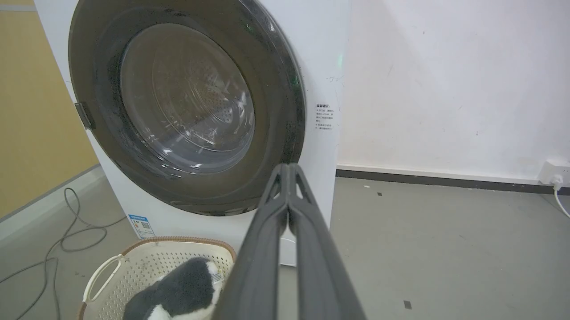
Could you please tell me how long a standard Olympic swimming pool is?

A standard Olympic swimming pool is 50 metres long.

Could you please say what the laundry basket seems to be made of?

Plastic

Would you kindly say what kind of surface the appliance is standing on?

A plain grey floor

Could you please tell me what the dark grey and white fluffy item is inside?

A cream-coloured basket

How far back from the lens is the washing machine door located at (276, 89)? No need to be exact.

34 cm

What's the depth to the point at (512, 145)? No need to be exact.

81 cm

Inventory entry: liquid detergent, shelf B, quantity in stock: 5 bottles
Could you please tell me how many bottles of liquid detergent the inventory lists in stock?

The inventory lists 5 bottles of liquid detergent in stock.

